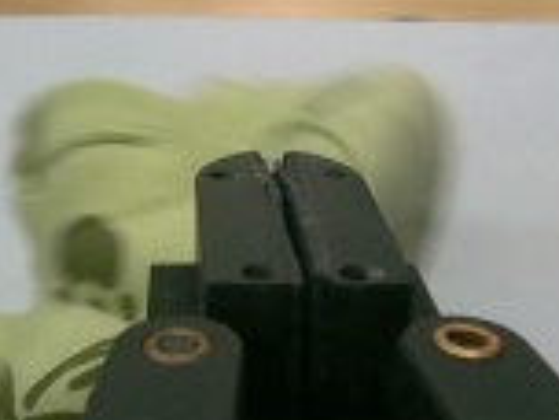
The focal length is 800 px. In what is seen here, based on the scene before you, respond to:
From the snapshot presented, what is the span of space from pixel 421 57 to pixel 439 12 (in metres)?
0.085

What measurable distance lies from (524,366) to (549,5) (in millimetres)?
416

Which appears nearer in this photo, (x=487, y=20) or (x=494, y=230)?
(x=494, y=230)

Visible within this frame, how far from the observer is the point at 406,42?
405 mm

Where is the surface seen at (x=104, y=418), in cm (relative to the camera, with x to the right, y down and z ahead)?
(-1.5, 1.7, 6.5)

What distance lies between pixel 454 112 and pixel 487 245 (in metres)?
0.086

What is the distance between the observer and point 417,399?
72 millimetres

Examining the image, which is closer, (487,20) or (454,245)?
(454,245)

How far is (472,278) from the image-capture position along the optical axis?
0.275 metres

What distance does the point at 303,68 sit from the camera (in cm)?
40.0

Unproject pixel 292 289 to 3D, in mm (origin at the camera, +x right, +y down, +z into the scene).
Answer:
(1, 8, 83)

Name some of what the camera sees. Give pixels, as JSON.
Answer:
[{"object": "cloth", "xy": [82, 256]}]

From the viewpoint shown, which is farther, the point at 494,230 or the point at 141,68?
the point at 141,68

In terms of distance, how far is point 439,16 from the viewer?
0.461 m

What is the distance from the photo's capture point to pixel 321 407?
0.275ft

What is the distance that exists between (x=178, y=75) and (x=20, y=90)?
0.298 ft

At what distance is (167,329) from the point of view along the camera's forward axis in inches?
3.07

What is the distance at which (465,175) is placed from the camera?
317mm
